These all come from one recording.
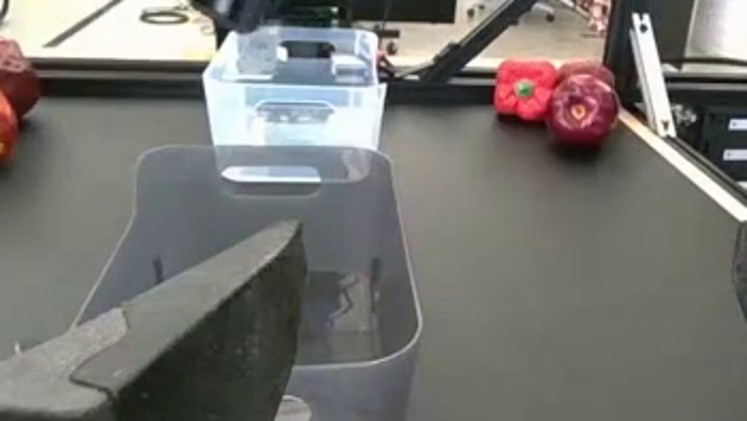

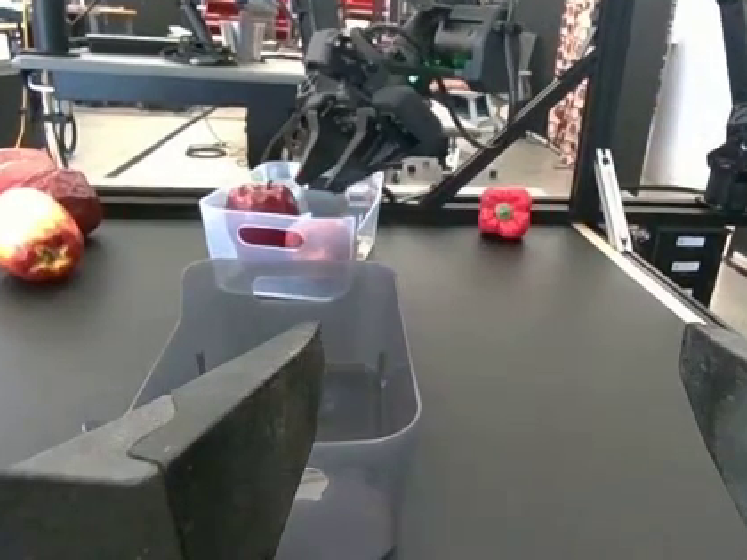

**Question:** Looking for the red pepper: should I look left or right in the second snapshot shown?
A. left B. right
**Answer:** B

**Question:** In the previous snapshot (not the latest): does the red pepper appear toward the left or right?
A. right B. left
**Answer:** A

